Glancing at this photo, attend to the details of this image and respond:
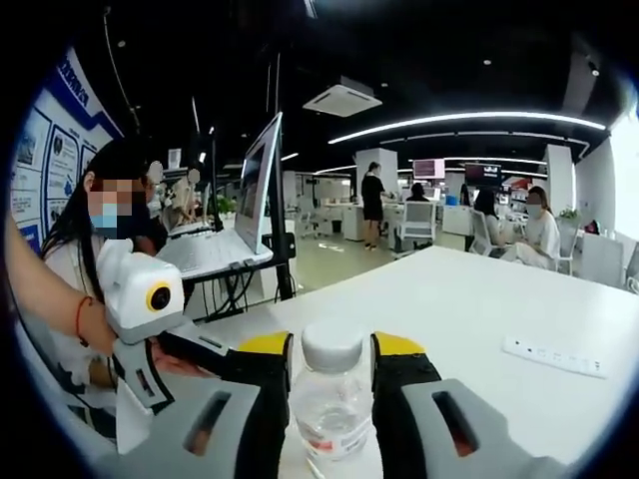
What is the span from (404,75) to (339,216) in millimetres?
3392

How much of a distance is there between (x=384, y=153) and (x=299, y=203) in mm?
2592

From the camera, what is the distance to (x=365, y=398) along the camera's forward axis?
10.2 centimetres

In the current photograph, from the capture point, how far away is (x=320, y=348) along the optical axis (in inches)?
3.76

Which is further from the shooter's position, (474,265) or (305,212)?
(305,212)

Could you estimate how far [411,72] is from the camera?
1.987m

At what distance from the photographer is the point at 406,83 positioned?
230.2 centimetres

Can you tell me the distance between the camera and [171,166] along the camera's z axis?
312.9 cm

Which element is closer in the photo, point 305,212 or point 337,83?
point 337,83

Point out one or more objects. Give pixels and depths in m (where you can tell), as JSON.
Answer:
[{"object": "white power strip", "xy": [554, 356]}, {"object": "monitor", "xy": [258, 190], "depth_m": 0.347}, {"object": "white cap", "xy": [333, 345], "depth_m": 0.096}]

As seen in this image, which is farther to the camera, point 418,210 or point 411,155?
point 411,155

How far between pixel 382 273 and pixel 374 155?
16.779 feet

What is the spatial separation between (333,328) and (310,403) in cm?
5.1

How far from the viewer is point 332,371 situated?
9.6 cm

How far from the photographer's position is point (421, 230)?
2.722 m

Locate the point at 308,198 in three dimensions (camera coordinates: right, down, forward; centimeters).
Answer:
(-54.4, -111.6, 517.4)

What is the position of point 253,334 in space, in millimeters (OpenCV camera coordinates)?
(-144, 173, 350)

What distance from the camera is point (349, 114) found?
3.177 metres
